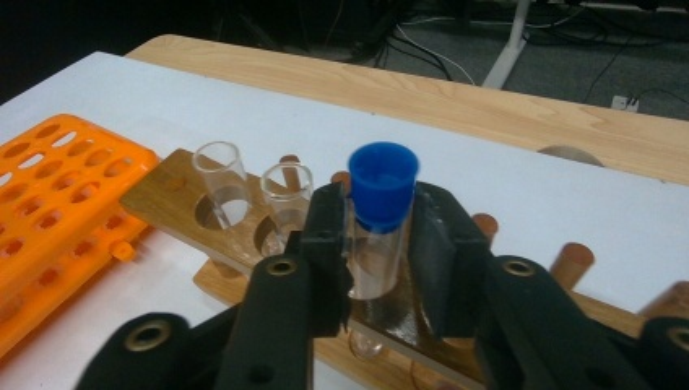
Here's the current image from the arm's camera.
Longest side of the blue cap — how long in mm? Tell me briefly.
Estimated 18 millimeters.
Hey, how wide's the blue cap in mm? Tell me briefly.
roughly 12 millimeters
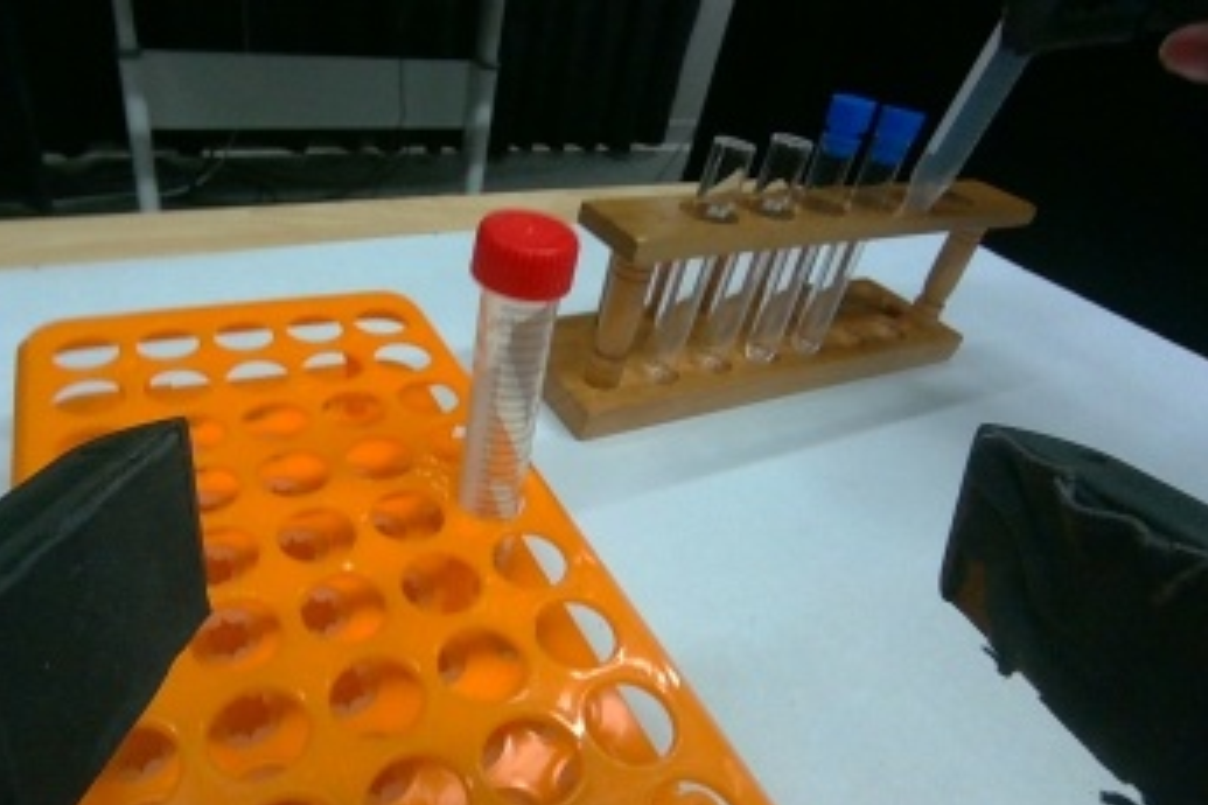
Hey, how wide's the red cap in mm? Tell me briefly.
roughly 20 millimeters
